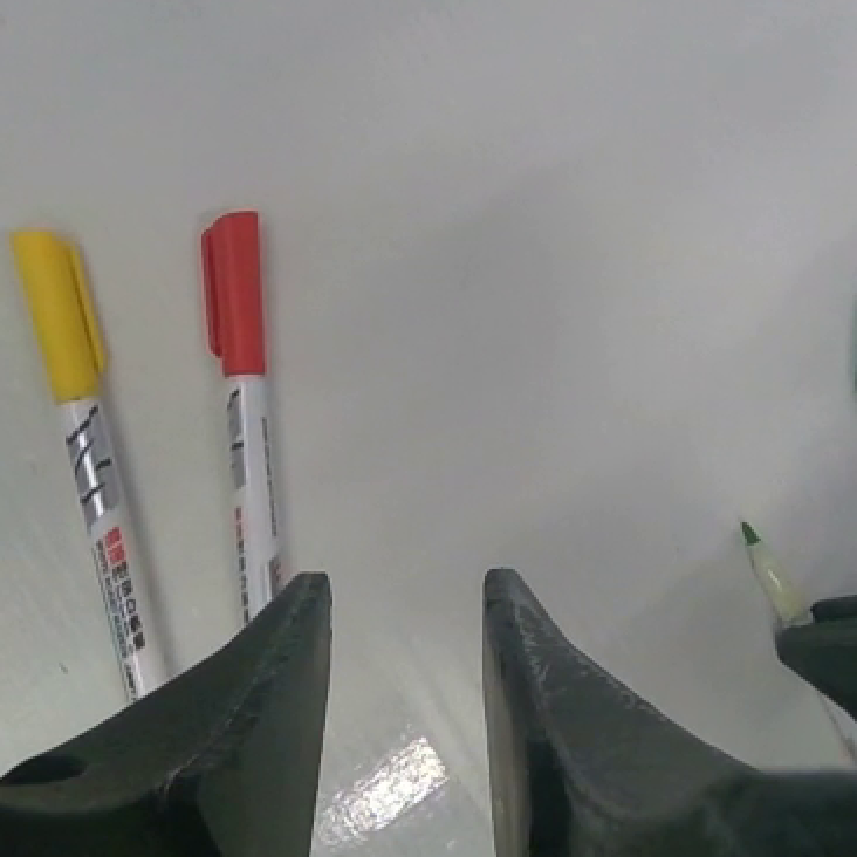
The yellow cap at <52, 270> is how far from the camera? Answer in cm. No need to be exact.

21 centimetres.

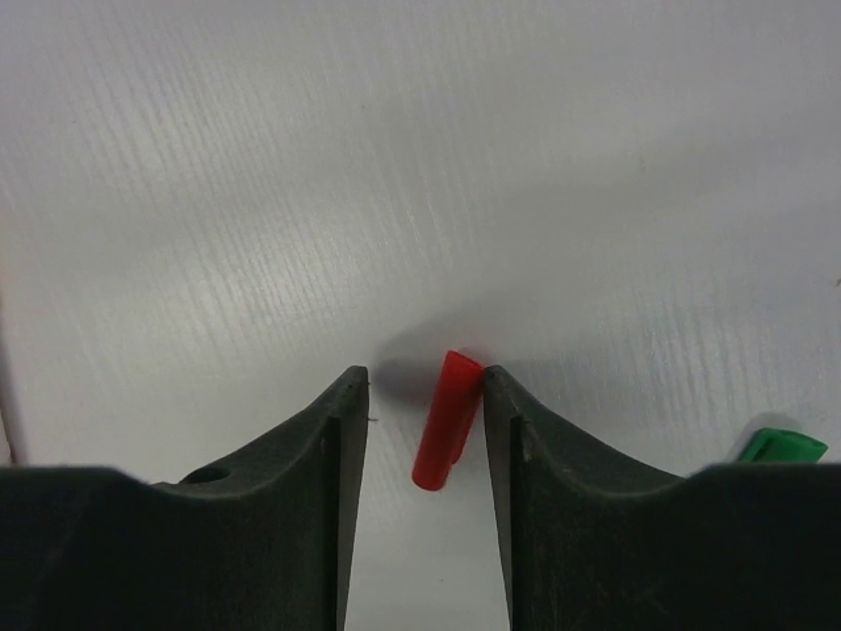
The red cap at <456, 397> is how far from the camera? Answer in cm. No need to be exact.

15 centimetres.

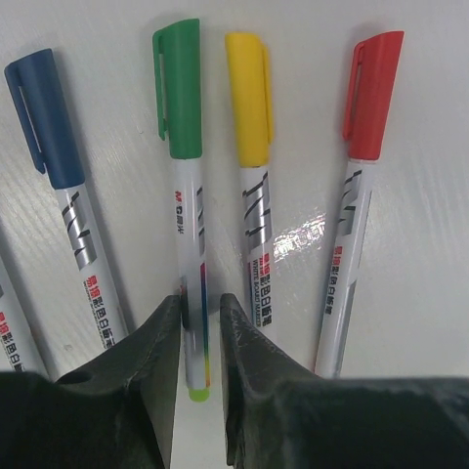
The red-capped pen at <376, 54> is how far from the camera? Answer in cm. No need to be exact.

12 centimetres.

